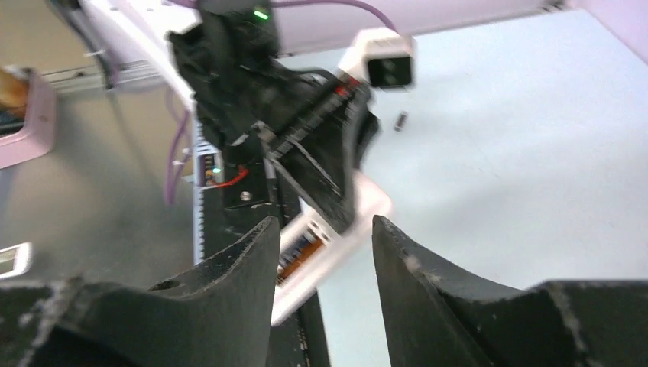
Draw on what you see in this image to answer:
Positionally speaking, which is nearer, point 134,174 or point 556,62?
point 134,174

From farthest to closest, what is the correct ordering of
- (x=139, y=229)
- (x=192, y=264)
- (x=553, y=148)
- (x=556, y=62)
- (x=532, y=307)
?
(x=556, y=62) → (x=553, y=148) → (x=139, y=229) → (x=192, y=264) → (x=532, y=307)

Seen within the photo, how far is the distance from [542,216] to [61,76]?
3.091ft

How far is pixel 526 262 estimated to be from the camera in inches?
17.30

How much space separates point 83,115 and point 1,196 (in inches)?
7.50

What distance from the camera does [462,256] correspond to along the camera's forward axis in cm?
44.9

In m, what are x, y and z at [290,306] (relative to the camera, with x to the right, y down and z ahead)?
(-0.025, 0.084, 0.227)

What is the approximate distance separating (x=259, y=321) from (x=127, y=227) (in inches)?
19.04

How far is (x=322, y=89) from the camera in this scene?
266 millimetres

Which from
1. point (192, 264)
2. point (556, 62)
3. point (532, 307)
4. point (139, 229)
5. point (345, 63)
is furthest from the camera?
point (556, 62)

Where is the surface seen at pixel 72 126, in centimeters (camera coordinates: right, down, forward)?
(-48.1, -11.1, 61.6)

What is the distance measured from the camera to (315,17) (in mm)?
699

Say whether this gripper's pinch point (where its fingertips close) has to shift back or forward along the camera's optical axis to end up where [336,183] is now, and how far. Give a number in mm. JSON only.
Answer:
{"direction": "forward", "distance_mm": 94}

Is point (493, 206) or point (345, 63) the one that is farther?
point (493, 206)

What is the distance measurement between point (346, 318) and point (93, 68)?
729mm

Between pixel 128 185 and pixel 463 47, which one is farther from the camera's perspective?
pixel 463 47

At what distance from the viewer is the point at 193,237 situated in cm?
48.1

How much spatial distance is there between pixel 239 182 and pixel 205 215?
0.072 m

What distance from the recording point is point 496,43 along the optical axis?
677 mm

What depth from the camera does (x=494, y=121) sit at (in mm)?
570

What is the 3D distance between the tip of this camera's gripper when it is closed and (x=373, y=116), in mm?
175

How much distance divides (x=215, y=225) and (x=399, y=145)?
321 mm

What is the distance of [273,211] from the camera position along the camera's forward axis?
49.6 cm

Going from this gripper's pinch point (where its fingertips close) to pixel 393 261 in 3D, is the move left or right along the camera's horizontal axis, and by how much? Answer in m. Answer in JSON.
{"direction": "right", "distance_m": 0.021}

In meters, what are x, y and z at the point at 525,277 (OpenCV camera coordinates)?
(0.262, 0.122, 0.429)

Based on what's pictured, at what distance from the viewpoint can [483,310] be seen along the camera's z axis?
0.045 meters

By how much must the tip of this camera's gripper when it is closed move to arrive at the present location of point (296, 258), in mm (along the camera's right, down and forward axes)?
(-21, 37, 91)
